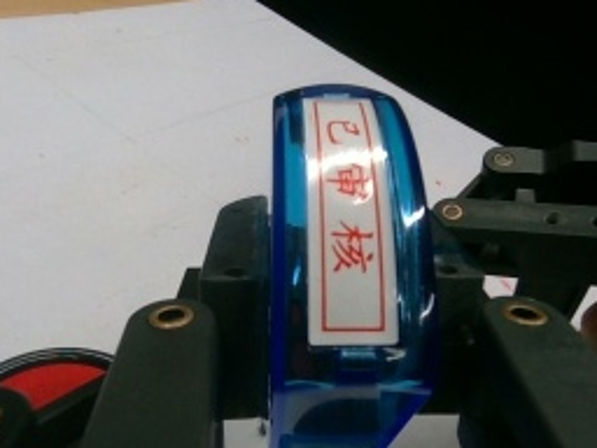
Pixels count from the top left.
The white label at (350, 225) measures 1.3 cm across.
